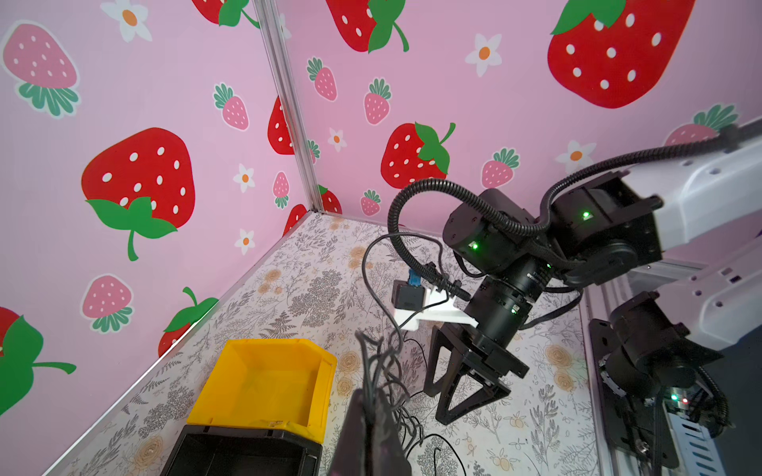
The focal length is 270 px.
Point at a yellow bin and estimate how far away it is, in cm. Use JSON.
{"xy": [268, 385], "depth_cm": 46.3}
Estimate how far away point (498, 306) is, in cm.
28.0
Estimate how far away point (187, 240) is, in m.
0.56
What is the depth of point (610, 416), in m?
0.37
